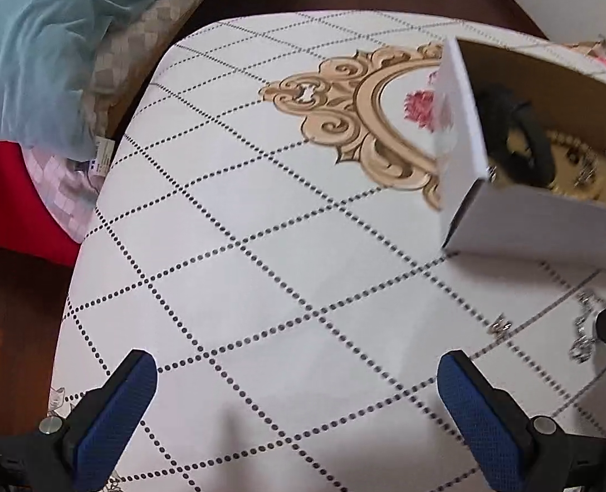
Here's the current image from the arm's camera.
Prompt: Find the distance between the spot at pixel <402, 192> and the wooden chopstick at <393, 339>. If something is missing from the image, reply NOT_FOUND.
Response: NOT_FOUND

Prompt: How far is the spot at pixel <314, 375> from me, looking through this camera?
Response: The camera sees the spot at pixel <314, 375> at a depth of 164 mm.

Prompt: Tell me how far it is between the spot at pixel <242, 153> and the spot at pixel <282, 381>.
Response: The actual distance between the spot at pixel <242, 153> and the spot at pixel <282, 381> is close to 154 mm.

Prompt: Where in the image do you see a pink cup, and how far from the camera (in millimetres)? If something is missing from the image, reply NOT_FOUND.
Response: NOT_FOUND

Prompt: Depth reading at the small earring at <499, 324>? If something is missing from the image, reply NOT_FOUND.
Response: Seen from the camera, the small earring at <499, 324> lies at a depth of 164 mm.

